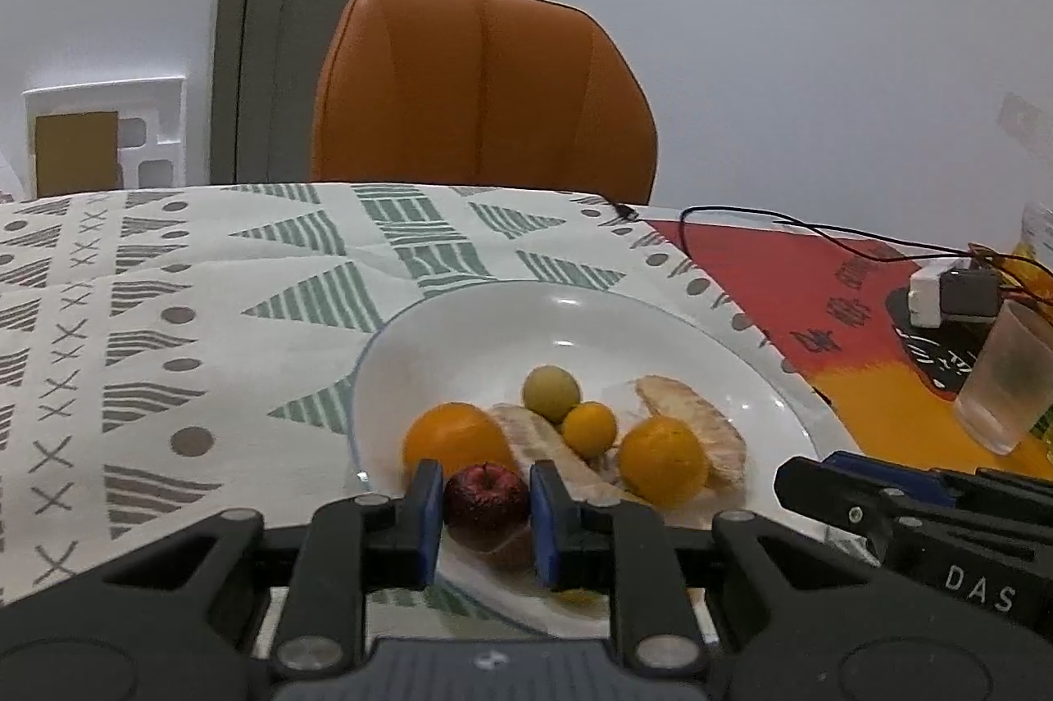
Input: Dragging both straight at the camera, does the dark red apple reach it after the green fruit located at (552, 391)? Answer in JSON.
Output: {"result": "no"}
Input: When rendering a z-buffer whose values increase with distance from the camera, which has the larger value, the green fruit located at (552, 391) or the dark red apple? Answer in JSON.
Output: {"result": "the green fruit"}
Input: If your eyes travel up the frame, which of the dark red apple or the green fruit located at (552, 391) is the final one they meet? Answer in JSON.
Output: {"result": "the green fruit"}
